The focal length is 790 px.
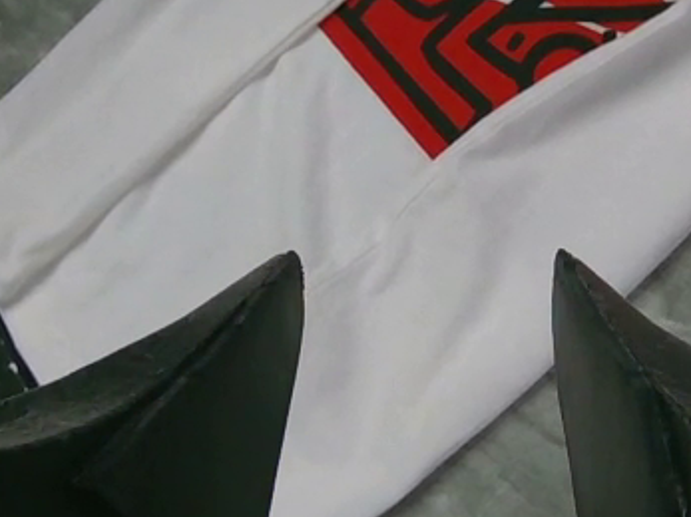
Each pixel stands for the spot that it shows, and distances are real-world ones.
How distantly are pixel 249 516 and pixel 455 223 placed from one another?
0.226 metres

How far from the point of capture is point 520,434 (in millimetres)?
316

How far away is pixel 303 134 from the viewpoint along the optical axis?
368 mm

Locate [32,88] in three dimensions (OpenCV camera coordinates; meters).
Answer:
(-0.164, -0.091, 0.429)

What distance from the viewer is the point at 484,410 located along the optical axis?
12.50 inches

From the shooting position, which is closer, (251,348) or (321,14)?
(251,348)

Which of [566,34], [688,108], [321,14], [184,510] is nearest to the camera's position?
[184,510]

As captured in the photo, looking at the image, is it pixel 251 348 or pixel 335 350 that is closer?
pixel 251 348

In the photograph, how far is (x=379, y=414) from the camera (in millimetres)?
333

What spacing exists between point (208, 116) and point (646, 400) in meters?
0.336

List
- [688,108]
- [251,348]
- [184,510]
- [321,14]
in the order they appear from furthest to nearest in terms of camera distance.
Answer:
[321,14] → [688,108] → [251,348] → [184,510]

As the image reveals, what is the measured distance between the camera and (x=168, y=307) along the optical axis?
38.7cm

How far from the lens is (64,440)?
0.070 m

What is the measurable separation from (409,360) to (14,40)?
11.51 inches

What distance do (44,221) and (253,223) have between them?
0.375 ft

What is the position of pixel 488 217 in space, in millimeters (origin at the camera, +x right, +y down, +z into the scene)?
(60, -17, 324)

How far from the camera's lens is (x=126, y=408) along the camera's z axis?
3.26 inches

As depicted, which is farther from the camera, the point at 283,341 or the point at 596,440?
the point at 283,341

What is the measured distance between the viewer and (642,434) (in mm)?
75

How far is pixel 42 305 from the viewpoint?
417mm

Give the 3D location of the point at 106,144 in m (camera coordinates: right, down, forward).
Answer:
(-0.119, -0.058, 0.408)

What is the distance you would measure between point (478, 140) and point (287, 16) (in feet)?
0.394

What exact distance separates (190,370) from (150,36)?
1.115 feet
